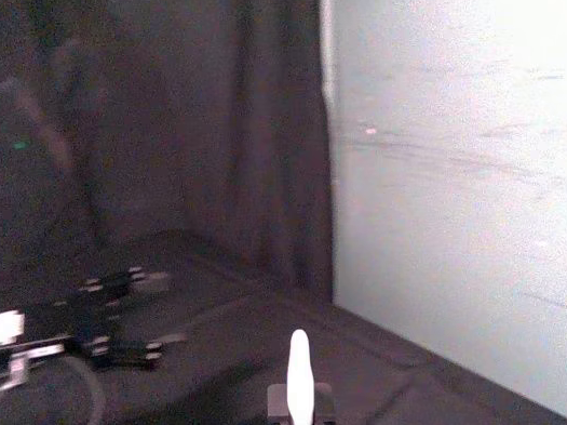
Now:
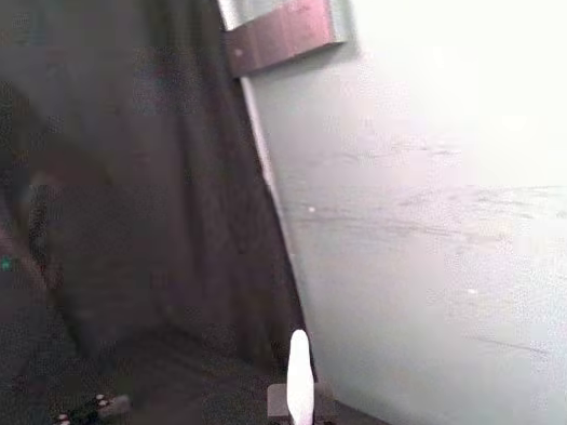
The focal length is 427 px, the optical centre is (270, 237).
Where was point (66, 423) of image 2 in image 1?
[95, 288]
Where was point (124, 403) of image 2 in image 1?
[162, 281]
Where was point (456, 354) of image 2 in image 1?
[501, 309]
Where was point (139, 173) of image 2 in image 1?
[189, 56]
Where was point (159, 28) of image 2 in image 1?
out of view
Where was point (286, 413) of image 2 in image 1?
on the gripper
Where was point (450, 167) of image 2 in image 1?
[557, 95]
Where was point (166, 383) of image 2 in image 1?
[190, 284]
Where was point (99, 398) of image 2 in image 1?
[133, 271]
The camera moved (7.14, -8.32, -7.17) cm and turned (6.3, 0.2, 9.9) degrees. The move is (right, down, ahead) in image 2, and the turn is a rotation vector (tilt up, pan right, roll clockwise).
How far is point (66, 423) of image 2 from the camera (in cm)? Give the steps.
Match in image 1: (95, 288)
Lens distortion: small
Corrected for the turn = (95, 288) rotated by (-6.3, -0.2, -9.9) degrees = (105, 367)
Parallax in y = 367 − 423 = -56 px
Pixels from centre = 367 − 237 = 130 px
Depth = (focal length × move down − pixels from centre × move ahead) ÷ parallax = (427 × (-8.32) − 130 × (-7.17)) ÷ (-56) = (-3552.64 − (-932.1)) ÷ (-56) = -2620.54 ÷ (-56) = 46.8 cm
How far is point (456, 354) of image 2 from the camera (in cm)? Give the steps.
Match in image 1: (501, 309)
Lens distortion: small
Corrected for the turn = (501, 309) rotated by (-6.3, -0.2, -9.9) degrees = (517, 316)
Parallax in x = 517 − 456 = 61 px
Pixels from centre = 517 − 270 = 247 px
Depth = (focal length × move right − pixels from centre × move ahead) ÷ parallax = (427 × 7.14 − 247 × (-7.17)) ÷ 61 = (3048.78 − (-1770.99)) ÷ 61 = 4819.77 ÷ 61 = 79.0 cm
